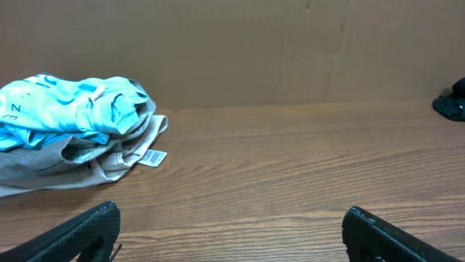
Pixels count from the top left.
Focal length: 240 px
Question: Which way, and how far, should the hand shift sideways to be centered on the white tag @ <154, 156> (meters)? A rough figure will do. Leave out the unit. Count right as positive.
Answer: -0.14

Question: How far ahead, along the approach direction, is the white tag @ <154, 156> from the gripper fingers (meters)? A rough figure will do. Leave out the unit.
Answer: 0.28

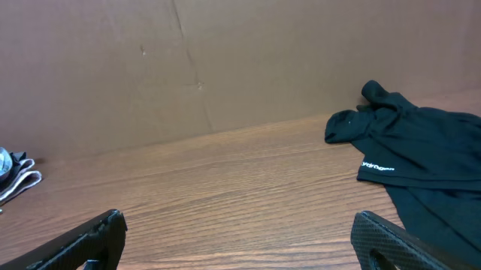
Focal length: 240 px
Question: Which way, and how far, should the hand shift sideways to be centered on the small white logo (meters)? A rough figure will do. Leave out the unit. Count right as positive.
Answer: +0.21

Question: How far ahead, along the approach direction, is the small white logo from the gripper fingers (meters)? A rough figure will do. Leave out the unit.
Answer: 0.26

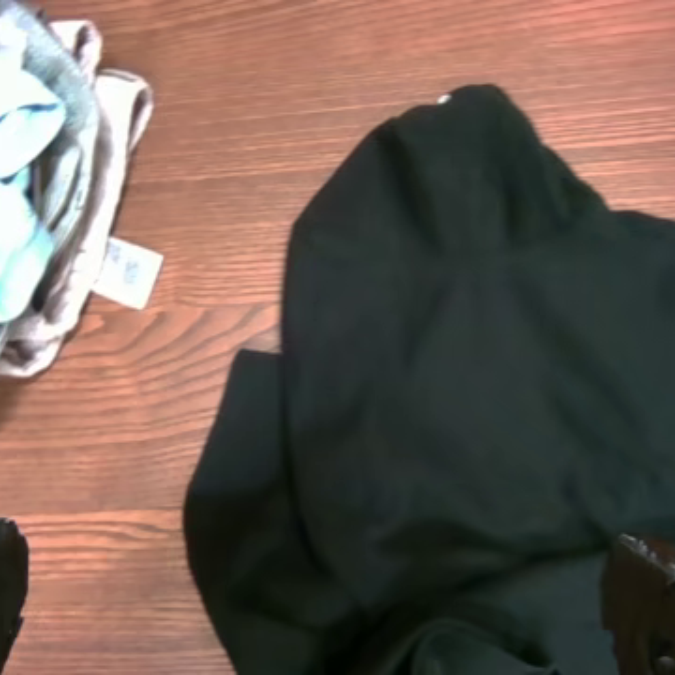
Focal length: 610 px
Question: Which way, and how far, should the hand shift sideways to be centered on the white tag (meters)? A rough figure will do. Leave out the unit. Positive means right.
Answer: -0.12

Question: How far ahead, along the approach direction, is the white tag from the gripper fingers (meters)? A rough figure will do. Leave out the unit.
Answer: 0.30

